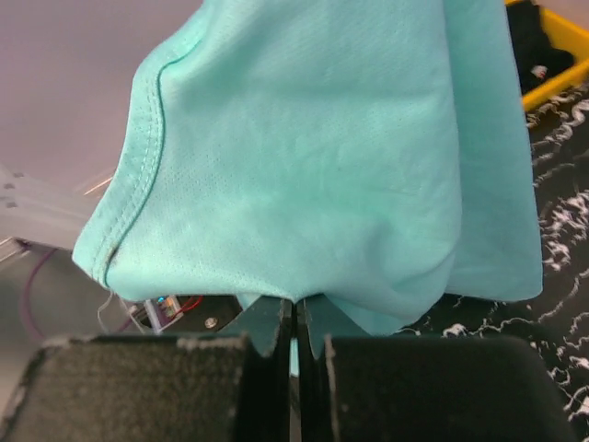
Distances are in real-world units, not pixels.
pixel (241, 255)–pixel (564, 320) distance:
51.5 centimeters
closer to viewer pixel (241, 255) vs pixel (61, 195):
pixel (241, 255)
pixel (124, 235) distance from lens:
11.5 centimeters
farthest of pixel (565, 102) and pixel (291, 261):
pixel (565, 102)
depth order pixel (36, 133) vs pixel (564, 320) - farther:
pixel (36, 133)
